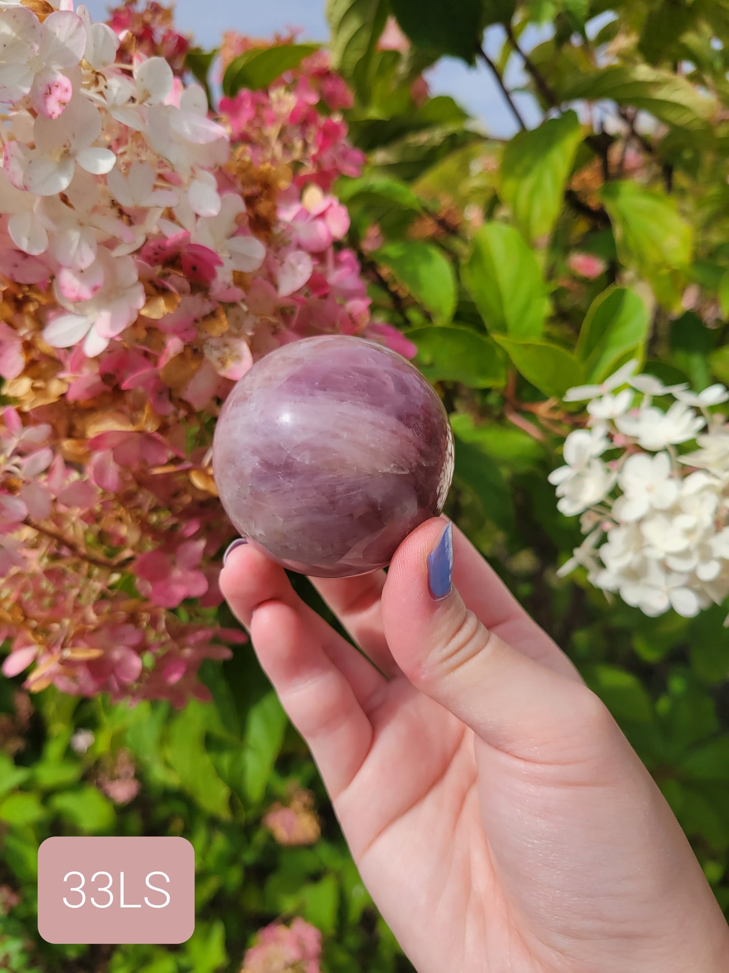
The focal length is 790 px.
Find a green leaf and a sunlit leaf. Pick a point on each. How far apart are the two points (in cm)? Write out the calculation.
Green leaf: pixel (647, 93), depth ≈ 41.6 cm
Sunlit leaf: pixel (540, 172), depth ≈ 39.8 cm
Difference in the image plane ≈ 7.7 cm
Depth difference = 41.6 − 39.8 = 1.8 cm
Straight-line distance = √(difference in the image plane² + depth difference²) = √(7.7² + 1.8²) = 7.9 cm
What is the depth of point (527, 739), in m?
0.291
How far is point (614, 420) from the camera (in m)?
0.347
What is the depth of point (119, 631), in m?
0.319
